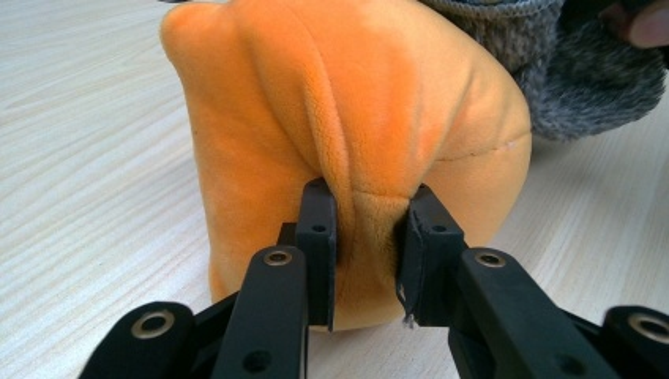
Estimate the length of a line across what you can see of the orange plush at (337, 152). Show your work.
Actual span ≈ 12.1 cm
Opposite edges: (201, 180), (528, 115)
Span in the image = √((528 - 201)² + (180 - 115)²) = 333 px
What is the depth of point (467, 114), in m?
0.096
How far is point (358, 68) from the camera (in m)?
0.104
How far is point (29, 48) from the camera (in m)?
0.249
